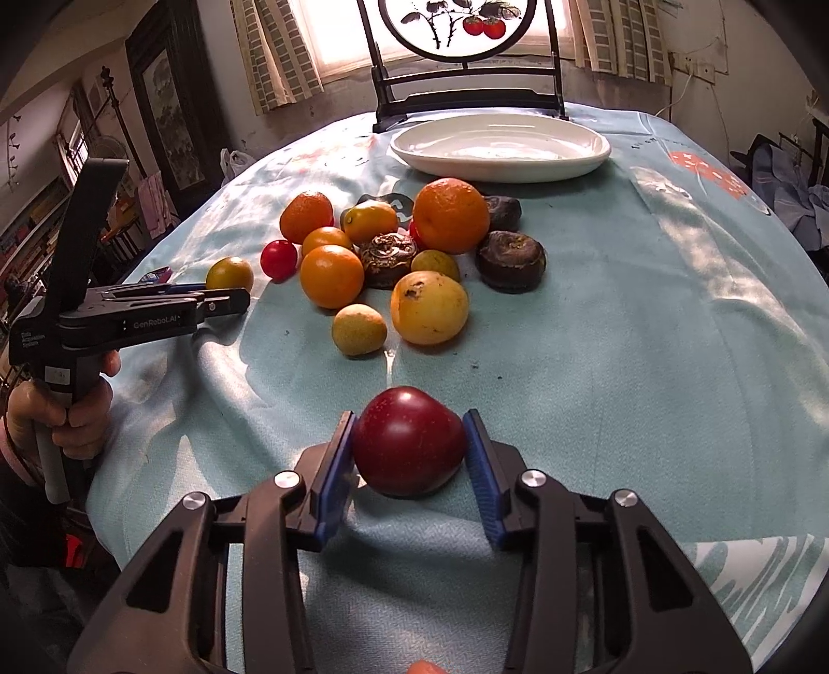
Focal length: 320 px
Operator: Left or right: which way does the white oval plate near (500, 162) travel to reach the citrus near (229, 274) in this shot?
(A) left (B) right
Robot: (A) left
Operator: Find the dark red plum near (410, 441) in the image. Is the citrus near (229, 274) to the right or left of it?
(A) left (B) right
Robot: (A) left
Operator: In camera depth, does carrying the citrus near (229, 274) to the dark red plum near (410, 441) take it farther from the lens or closer to the lens?
(A) farther (B) closer
Robot: (B) closer
Operator: Does the dark red plum near (410, 441) span less than 5 centimetres in width?
(A) Yes (B) No
Robot: (A) Yes
